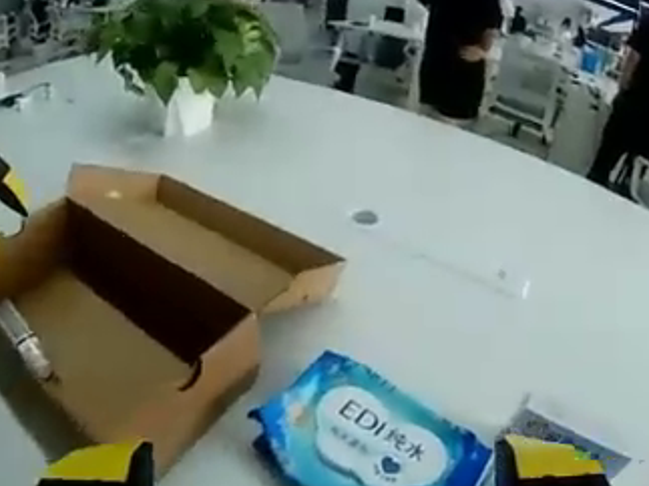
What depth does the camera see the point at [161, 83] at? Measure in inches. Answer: 25.1 in
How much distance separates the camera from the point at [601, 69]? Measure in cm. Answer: 393.5 cm
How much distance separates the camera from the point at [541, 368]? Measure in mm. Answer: 406 mm
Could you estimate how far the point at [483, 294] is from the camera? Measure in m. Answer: 0.501 m
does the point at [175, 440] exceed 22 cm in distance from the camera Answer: yes
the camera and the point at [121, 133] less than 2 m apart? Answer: yes
